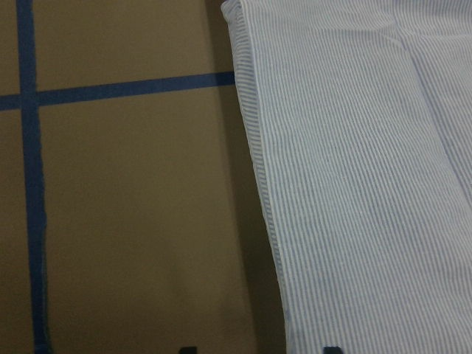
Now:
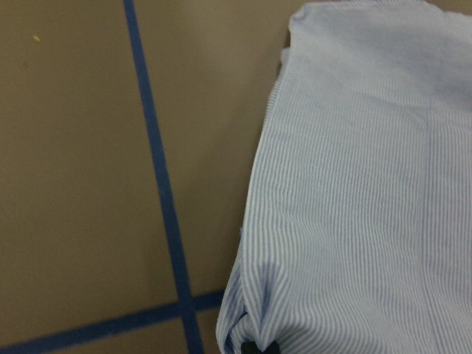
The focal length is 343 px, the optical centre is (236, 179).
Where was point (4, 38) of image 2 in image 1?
out of view
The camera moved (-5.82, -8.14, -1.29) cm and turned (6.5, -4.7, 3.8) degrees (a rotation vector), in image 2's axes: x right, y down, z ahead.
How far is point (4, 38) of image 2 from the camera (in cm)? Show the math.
In image 1: out of view, so can't triangulate
Depth by eye ≈ 29.6 cm
